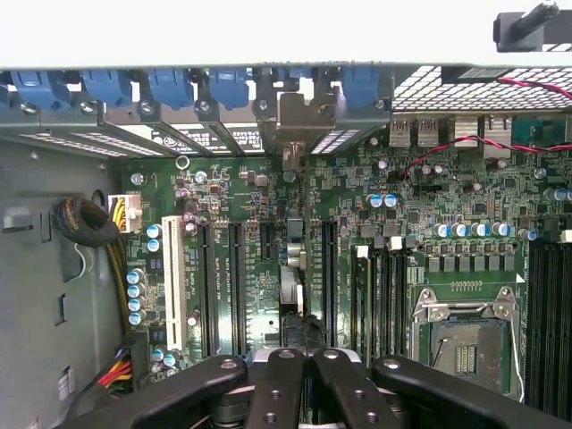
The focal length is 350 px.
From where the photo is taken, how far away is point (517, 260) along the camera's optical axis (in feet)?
0.79

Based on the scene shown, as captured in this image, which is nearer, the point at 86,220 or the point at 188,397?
the point at 188,397

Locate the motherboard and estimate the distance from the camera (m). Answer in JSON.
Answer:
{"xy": [251, 224], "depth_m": 0.234}

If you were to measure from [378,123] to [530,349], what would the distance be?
0.22 metres

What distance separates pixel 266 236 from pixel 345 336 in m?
0.09

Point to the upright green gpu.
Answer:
[300, 268]

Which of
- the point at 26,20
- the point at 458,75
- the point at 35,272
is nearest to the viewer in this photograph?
the point at 26,20

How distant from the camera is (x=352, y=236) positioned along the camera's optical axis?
237 mm

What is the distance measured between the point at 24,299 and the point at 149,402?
0.11 meters

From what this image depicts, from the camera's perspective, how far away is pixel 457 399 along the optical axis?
8.4 cm

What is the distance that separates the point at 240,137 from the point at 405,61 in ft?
0.31

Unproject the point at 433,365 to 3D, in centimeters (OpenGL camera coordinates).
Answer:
(10.3, -10.2, -24.2)

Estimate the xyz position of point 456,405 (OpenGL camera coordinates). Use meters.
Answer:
(0.041, -0.045, -0.084)

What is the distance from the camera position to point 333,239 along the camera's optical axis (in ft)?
0.75

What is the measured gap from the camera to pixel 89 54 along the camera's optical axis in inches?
3.18

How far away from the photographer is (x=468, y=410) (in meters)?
0.08

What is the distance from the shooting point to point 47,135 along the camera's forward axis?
0.14 metres

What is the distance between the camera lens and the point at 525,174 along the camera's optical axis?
237 millimetres

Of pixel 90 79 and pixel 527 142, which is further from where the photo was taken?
pixel 527 142
